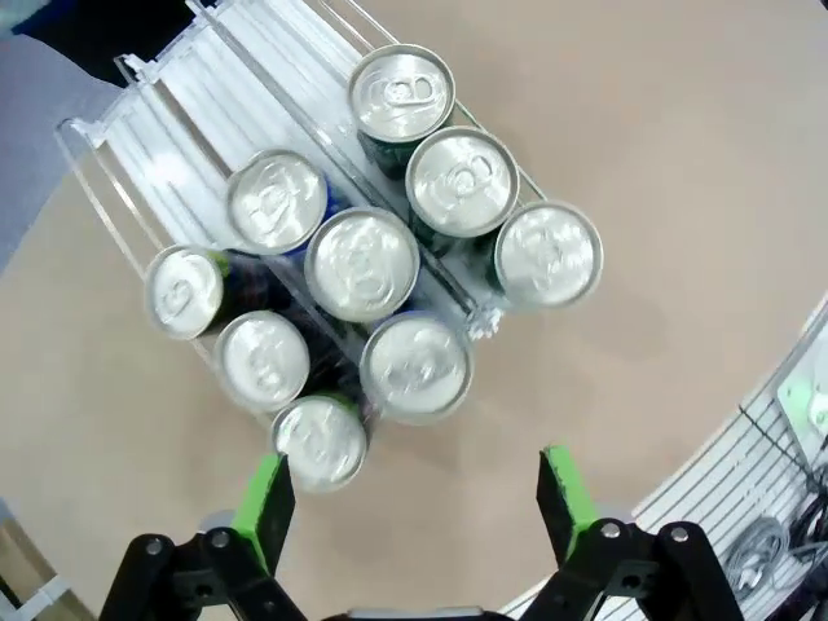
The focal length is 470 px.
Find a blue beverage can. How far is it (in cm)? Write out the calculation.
Location: (280, 197)
Opposite edges: (242, 237), (314, 166)
Size in the image = √((314 − 242)² + (237 − 166)²) = 101 px
True size ≈ 4.9 cm
Depth = focal length × true size ÷ size in the image = 470 × 4.9 ÷ 101 = 22.8 cm
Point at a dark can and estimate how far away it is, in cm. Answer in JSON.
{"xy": [197, 287], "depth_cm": 23.1}
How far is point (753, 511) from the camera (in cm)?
49.8
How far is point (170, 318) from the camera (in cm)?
23.3
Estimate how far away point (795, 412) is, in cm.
47.2
